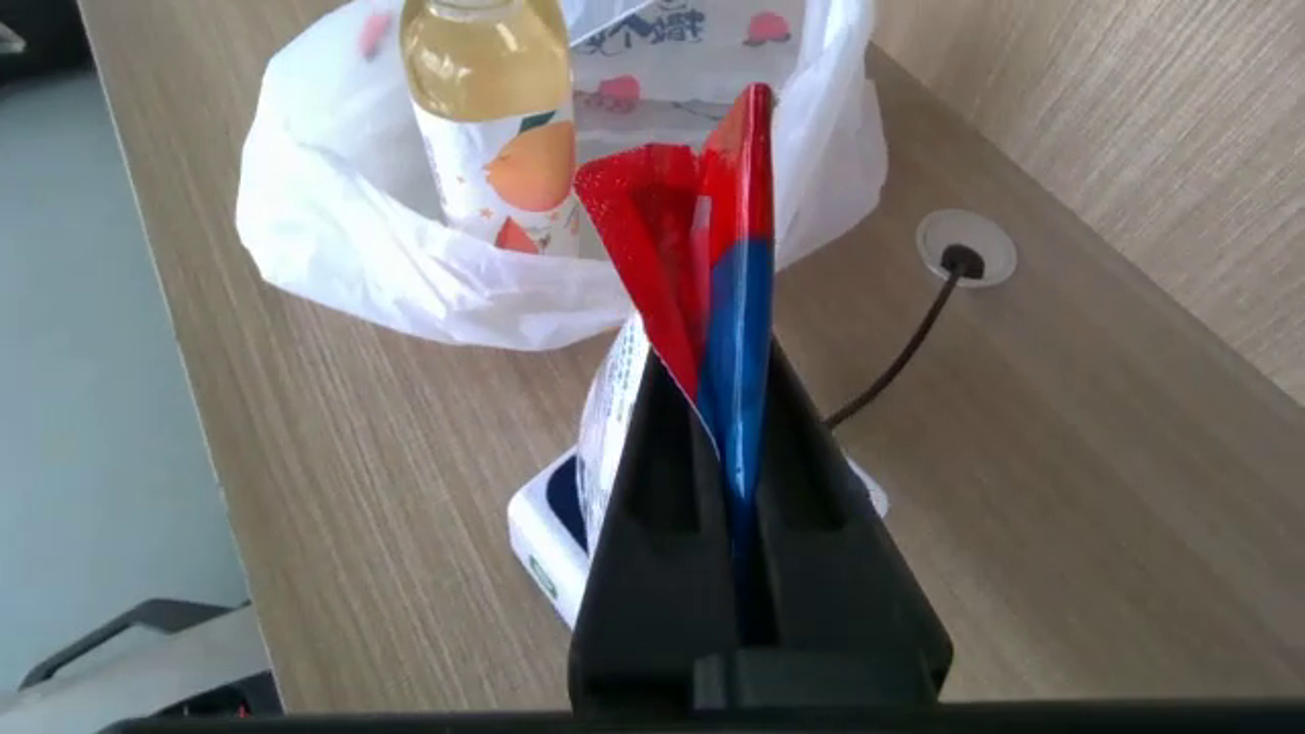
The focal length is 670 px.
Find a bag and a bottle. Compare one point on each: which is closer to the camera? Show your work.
Bag: at (351, 245), depth ≈ 28.7 cm
Bottle: at (486, 54), depth ≈ 22.5 cm
Comparison: 22.5 < 28.7
Closer: bottle
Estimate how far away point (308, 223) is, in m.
0.29
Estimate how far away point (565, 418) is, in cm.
31.1
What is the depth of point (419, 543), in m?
0.28
